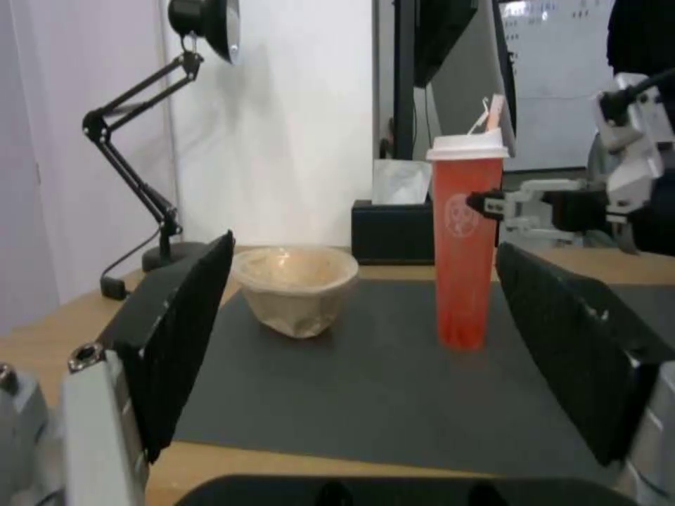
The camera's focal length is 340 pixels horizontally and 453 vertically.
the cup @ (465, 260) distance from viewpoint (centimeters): 39.0
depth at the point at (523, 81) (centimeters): 245.2
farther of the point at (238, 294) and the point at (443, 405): point at (238, 294)
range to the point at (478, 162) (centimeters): 36.6
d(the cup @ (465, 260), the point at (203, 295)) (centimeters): 34.1
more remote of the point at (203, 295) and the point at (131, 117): point at (131, 117)
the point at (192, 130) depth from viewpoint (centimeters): 91.4
